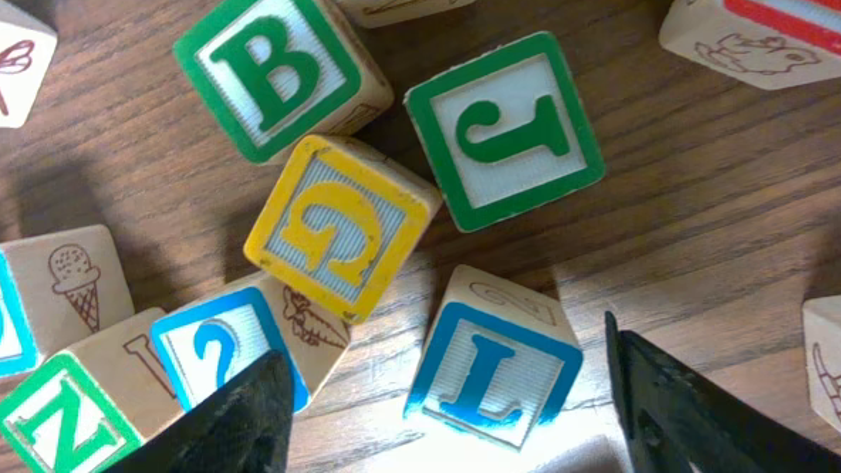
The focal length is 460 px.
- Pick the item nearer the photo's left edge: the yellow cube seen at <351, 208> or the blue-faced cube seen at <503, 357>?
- the yellow cube
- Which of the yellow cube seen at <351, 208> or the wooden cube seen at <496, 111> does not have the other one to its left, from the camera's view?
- the yellow cube
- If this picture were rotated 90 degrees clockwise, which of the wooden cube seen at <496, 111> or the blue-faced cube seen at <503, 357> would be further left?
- the blue-faced cube
